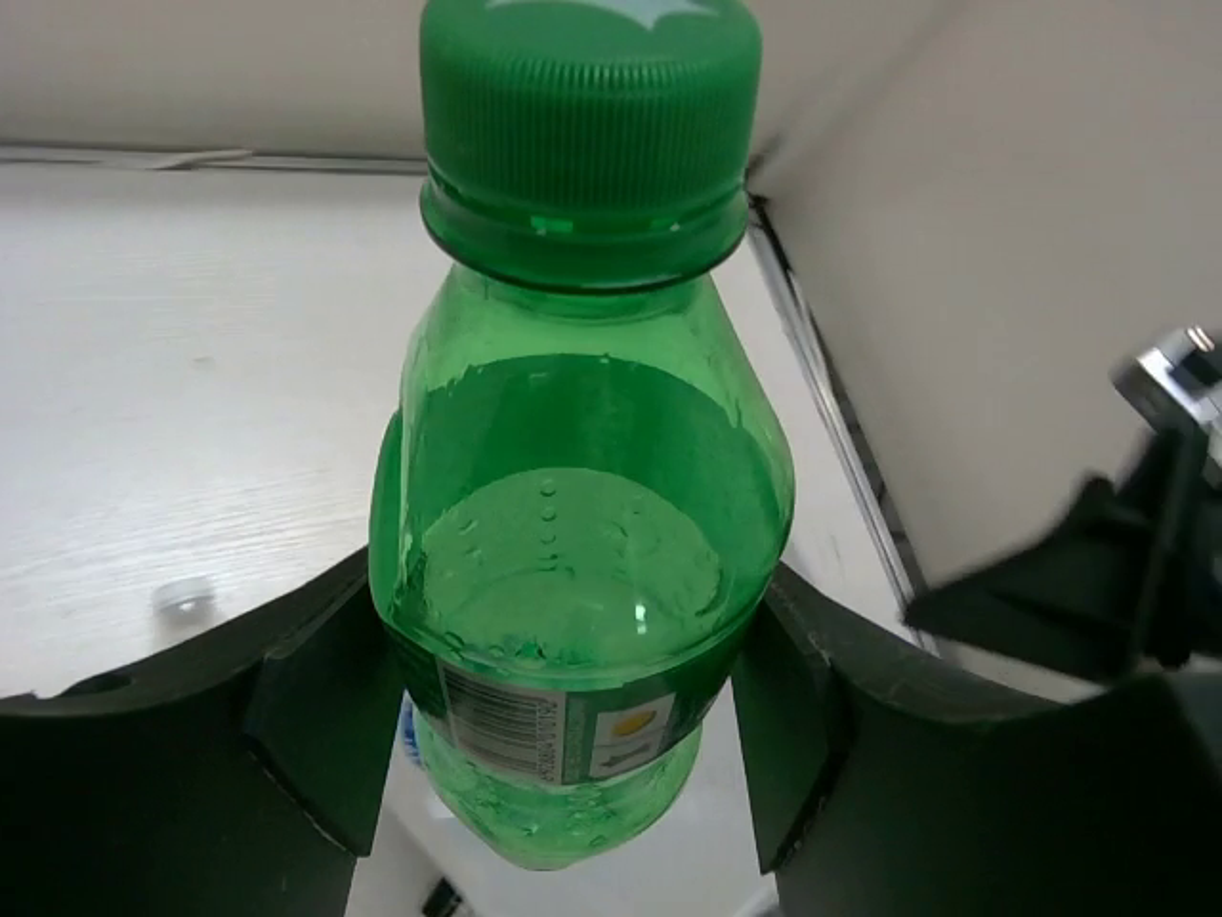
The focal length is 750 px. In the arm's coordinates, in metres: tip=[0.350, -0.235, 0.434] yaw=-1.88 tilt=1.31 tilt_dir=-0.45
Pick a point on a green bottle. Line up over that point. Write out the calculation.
Green bottle: pixel (583, 488)
Spot straight below the gripper: (569, 550)
Error right in the picture ≈ -0.024 m
Error up in the picture ≈ -0.008 m (as if seen from straight overhead; perspective puts the point's pixel above the landing spot)
Picture right, in the arm's axes = (cos(yaw), sin(yaw)) = (cos(-1.88), sin(-1.88)) = (-0.304, -0.953)
Picture up, in the arm's axes = (-sin(yaw), cos(yaw)) = (0.953, -0.304)
Move = error right × picture right + error up × picture up = -0.024 × (-0.304, -0.953) + (-0.008) × (0.953, -0.304) = (0.000, 0.025) m
New position = tip + move = (0.350, -0.235) + (0.000, 0.025) = (0.350, -0.210) m
Distance to move = √(0.000² + 0.025²) = 0.025 m
Lined up before the move (within 0.02 m)? 0.025 ≥ 0.02, so no
